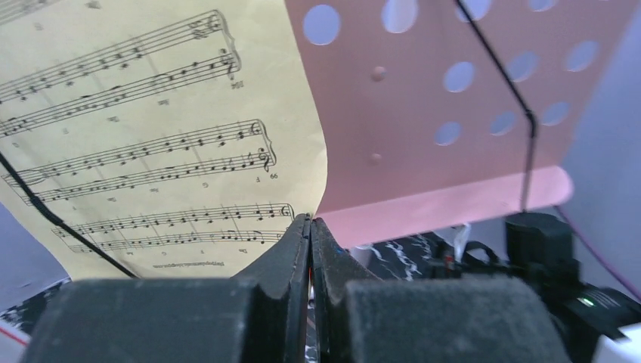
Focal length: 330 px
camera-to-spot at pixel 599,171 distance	18.4 inches
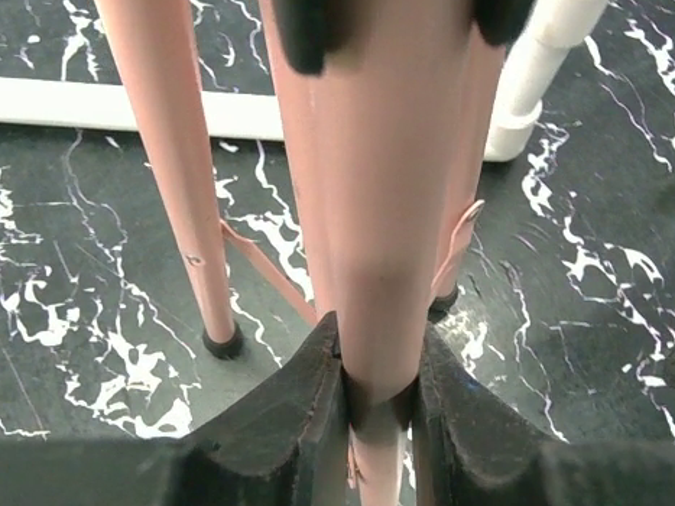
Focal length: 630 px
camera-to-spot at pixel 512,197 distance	14.7 inches
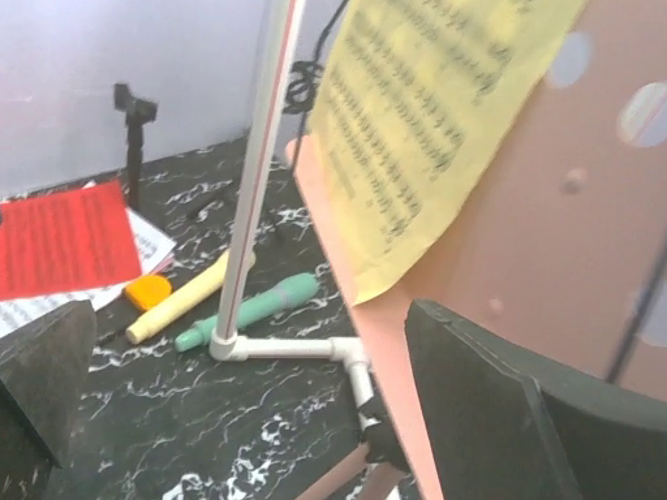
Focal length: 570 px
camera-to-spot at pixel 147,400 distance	27.0 inches
